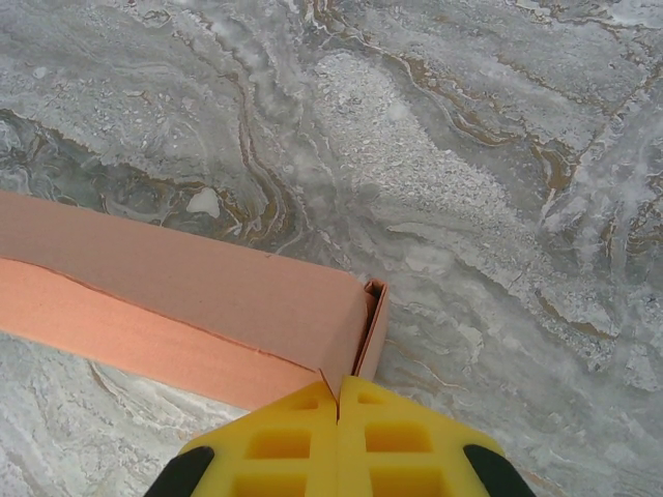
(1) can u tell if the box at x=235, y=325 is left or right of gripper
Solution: Left
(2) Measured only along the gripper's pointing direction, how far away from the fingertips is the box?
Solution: About 0.006 metres
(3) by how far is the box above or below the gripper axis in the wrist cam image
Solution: Up 0.017 metres
